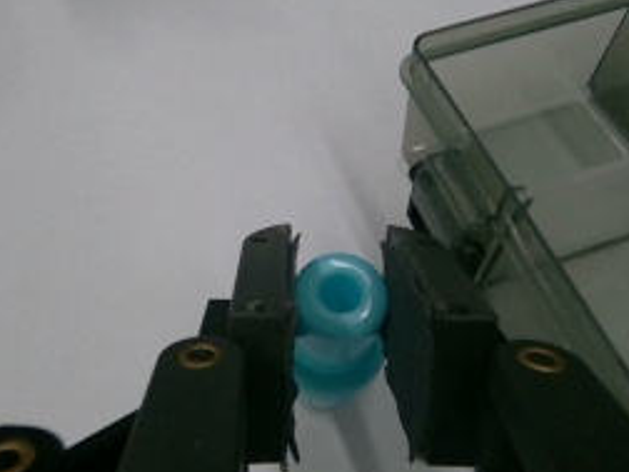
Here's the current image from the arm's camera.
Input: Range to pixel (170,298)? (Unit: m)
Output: Looks like 0.146m.
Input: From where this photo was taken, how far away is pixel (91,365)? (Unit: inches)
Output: Roughly 5.4in from the viewpoint.
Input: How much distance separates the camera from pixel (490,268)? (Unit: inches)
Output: Estimated at 4.8in.
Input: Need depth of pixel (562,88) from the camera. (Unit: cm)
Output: 16.7cm or so.
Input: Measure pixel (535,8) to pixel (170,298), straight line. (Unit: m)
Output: Roughly 0.121m.
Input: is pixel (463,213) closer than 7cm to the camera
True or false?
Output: false
